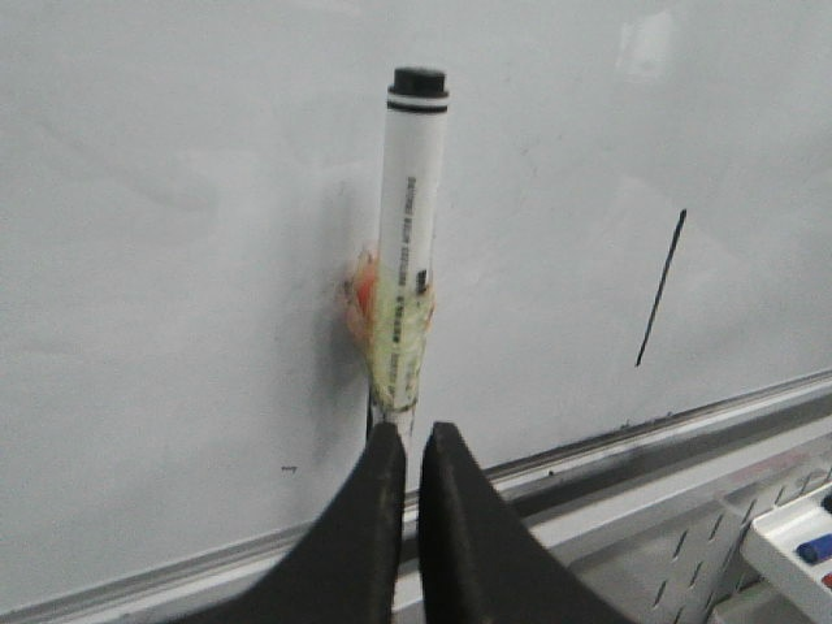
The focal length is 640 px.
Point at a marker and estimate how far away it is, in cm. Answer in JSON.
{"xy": [417, 96], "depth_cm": 15.4}
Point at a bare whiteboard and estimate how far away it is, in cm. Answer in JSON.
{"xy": [191, 143], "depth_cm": 15.0}
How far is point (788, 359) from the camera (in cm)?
38.3
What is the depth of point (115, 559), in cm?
18.6
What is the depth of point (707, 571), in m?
0.47
